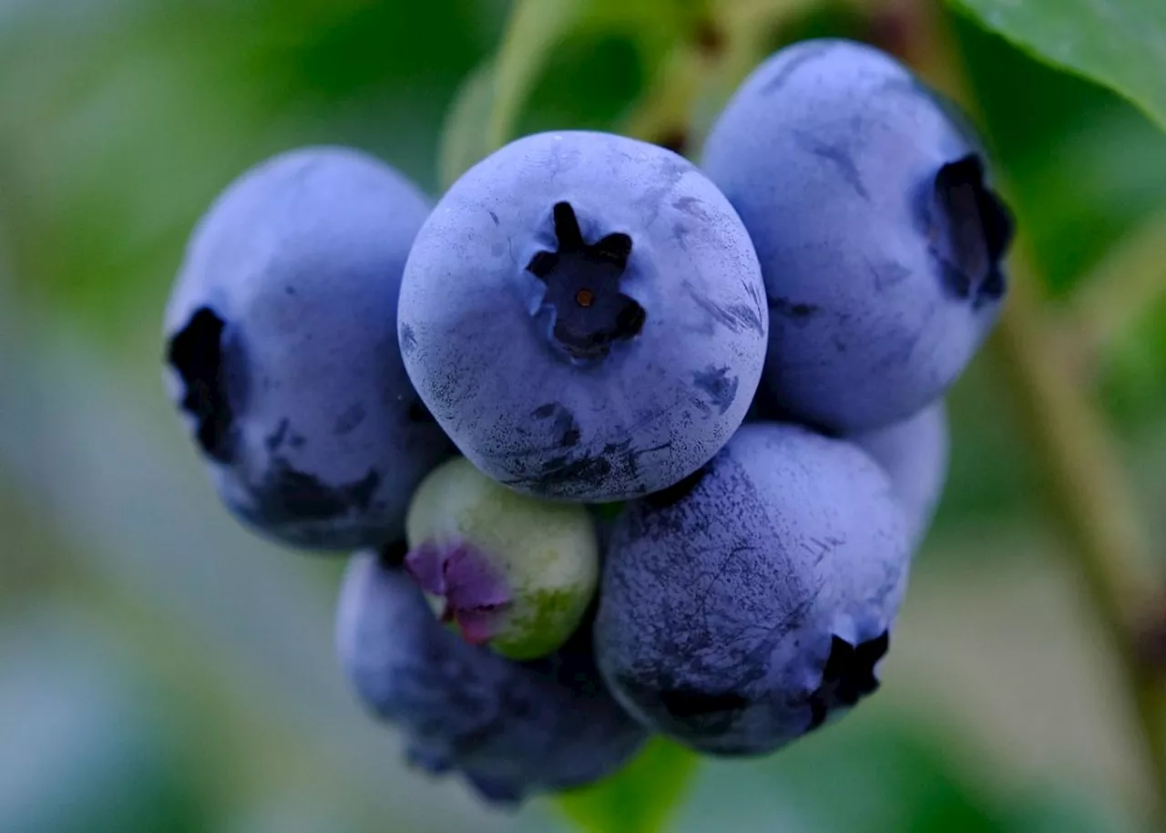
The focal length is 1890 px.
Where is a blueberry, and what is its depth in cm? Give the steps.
Pixel: (302, 350)
Edge pixels: (291, 154), (316, 546)
Size in the image = √((316 − 291)² + (546 − 154)²) = 393 px
Actual size ≈ 1.7 cm
Depth = focal length × actual size / size in the image = 1890 × 1.7 / 393 = 8.2 cm
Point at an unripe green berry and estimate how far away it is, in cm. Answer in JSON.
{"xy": [500, 560], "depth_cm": 8.0}
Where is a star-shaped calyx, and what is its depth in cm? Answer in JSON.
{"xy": [587, 288], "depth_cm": 7.1}
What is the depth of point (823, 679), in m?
0.08
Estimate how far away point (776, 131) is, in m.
0.08
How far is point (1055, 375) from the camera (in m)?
0.11
